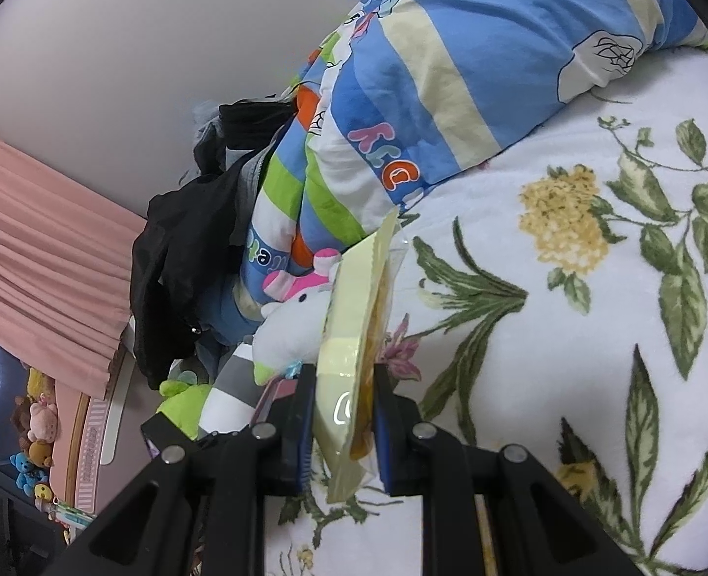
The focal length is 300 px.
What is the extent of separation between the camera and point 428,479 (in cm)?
6.2

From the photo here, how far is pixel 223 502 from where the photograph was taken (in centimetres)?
4.8

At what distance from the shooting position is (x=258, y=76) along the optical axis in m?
0.718

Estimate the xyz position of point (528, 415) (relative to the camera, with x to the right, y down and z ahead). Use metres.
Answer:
(0.113, 0.081, 0.158)

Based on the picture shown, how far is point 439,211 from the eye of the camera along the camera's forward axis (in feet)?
1.001

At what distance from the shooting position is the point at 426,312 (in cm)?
27.0

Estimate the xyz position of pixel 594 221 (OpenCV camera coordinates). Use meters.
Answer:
(0.176, -0.050, 0.165)

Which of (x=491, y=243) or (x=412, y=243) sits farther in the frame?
(x=412, y=243)

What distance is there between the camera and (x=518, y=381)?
17.5 centimetres

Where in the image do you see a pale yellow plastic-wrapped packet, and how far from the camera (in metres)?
[352,330], 0.110 metres

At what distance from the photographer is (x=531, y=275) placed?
0.652 feet

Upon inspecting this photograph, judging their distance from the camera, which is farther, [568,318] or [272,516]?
[272,516]

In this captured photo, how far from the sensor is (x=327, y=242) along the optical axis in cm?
41.4

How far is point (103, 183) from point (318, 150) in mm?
1366

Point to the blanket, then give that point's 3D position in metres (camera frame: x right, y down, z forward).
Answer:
[563,344], at (0.136, 0.036, 0.159)

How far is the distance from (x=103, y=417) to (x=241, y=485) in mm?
1247

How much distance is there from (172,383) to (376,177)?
1.547 feet

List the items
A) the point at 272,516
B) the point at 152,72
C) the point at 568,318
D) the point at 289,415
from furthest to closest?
the point at 152,72 → the point at 272,516 → the point at 568,318 → the point at 289,415

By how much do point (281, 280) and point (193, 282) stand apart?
140 mm
